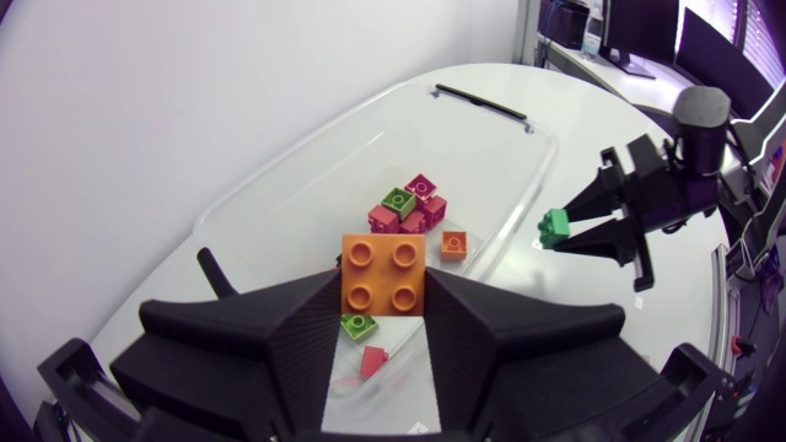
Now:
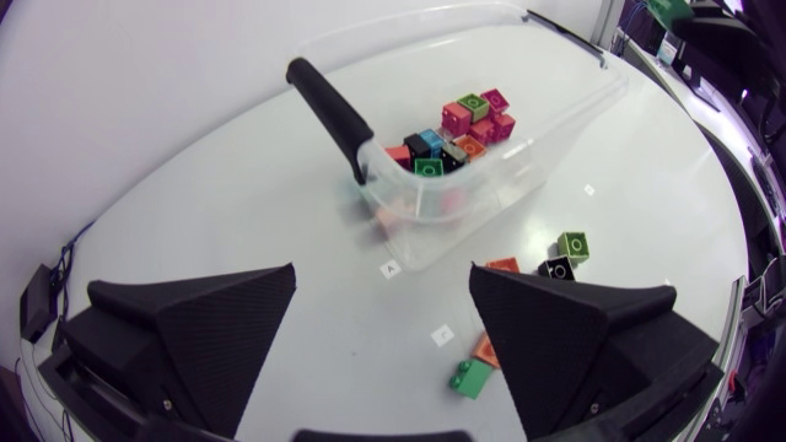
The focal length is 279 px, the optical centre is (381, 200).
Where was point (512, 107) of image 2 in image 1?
[440, 187]
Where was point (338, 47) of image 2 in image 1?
[238, 206]
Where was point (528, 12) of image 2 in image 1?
[437, 88]
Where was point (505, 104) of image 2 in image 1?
[433, 188]
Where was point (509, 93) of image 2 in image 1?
[434, 173]
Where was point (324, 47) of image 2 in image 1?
[223, 213]
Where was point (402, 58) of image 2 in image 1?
[322, 147]
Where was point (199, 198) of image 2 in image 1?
hidden
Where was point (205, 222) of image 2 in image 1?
hidden
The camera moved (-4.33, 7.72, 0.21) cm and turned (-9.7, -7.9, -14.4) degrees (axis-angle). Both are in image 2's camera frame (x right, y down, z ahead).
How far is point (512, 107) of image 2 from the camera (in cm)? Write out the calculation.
In image 1: (440, 187)
Lens distortion: too large to triangulate
Depth ≈ 34.2 cm
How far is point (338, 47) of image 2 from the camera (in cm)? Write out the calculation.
In image 1: (238, 206)
Lens distortion: too large to triangulate
Depth ≈ 21.4 cm
